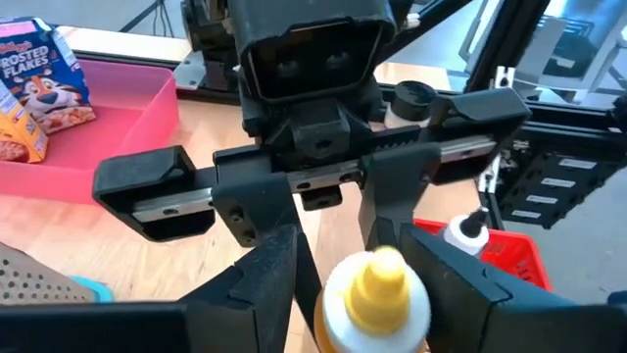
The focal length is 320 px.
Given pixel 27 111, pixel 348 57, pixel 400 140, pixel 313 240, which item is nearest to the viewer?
pixel 348 57

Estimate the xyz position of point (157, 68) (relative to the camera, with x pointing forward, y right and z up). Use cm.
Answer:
(41.9, -21.2, 14.9)

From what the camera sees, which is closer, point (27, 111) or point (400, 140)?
point (400, 140)

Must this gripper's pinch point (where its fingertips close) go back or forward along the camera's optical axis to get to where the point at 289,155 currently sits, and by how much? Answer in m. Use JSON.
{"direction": "forward", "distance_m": 0.025}

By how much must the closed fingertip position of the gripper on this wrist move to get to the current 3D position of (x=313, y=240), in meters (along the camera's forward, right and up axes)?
(0.221, -0.013, -0.044)

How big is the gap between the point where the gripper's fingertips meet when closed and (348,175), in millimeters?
42

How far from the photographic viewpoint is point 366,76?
12.5cm

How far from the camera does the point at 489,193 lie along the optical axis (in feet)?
1.252

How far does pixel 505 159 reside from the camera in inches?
19.69

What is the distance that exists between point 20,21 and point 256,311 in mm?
465

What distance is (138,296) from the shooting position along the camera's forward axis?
0.934 ft

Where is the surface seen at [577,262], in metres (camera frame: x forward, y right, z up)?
(1.159, 0.966, -0.304)

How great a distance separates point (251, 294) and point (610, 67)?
1.935 m

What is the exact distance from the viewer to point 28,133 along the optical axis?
358 millimetres

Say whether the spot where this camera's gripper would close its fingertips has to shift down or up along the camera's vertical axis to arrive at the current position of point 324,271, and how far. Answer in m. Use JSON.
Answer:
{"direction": "down", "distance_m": 0.070}

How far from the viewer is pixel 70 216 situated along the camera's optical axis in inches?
13.19

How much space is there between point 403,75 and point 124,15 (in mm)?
2787

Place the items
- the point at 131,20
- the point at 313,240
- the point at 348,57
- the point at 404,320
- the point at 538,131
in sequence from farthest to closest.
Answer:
the point at 131,20, the point at 538,131, the point at 313,240, the point at 348,57, the point at 404,320

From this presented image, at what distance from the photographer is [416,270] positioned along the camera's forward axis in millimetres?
89

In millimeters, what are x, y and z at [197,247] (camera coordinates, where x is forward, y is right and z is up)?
(319, -120, -68)

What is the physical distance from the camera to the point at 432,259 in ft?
0.263

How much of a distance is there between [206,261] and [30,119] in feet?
0.906

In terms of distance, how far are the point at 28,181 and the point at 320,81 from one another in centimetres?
35.9

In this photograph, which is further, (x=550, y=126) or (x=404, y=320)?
(x=550, y=126)

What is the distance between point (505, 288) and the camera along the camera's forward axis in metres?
0.062

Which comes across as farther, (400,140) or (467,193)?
(467,193)

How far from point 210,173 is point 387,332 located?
0.334ft
